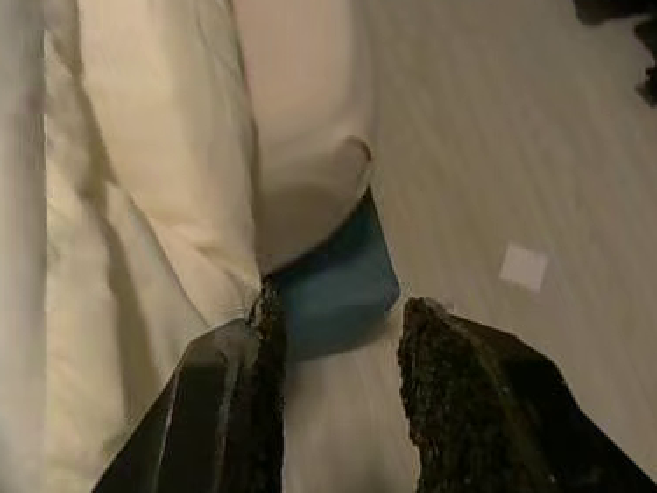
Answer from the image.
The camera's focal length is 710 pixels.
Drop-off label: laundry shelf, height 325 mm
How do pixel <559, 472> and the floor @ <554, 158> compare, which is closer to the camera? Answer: pixel <559, 472>
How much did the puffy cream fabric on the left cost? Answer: Can't tell its price from a photo.
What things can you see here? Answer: I can see cream fabric, a pale pinkish padded item, a blue-green item, a small pale square, something dark in the top right corner, the floor and two dark gripper fingers.
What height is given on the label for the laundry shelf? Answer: The label gives a height of 325 mm.
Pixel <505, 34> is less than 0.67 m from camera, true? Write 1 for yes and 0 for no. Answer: 0
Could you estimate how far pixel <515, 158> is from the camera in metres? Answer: 0.894 m
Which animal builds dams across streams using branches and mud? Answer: Beavers build dams from branches and mud.
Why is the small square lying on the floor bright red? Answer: The small square on the floor is actually white, not red.
